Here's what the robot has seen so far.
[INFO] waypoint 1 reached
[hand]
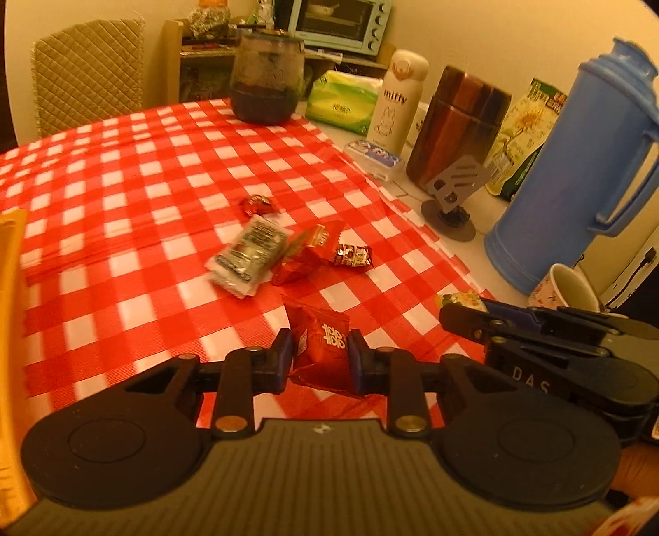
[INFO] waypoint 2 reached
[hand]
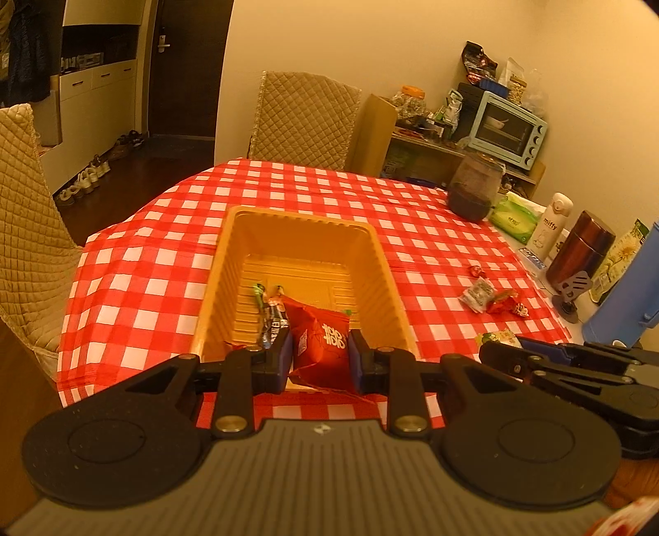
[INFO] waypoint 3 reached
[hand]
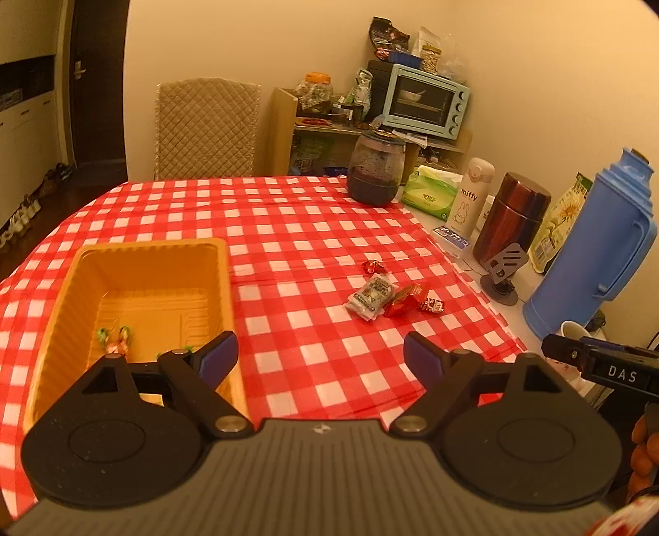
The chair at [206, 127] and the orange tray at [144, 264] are 960 millimeters apart.
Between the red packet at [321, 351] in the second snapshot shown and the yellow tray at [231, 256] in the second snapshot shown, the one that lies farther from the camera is the yellow tray.
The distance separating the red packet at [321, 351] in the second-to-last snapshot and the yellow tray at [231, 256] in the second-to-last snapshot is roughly 269 millimeters.
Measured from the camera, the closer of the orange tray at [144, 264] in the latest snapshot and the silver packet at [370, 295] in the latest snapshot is the orange tray.
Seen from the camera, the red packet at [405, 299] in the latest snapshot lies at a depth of 412 millimeters.
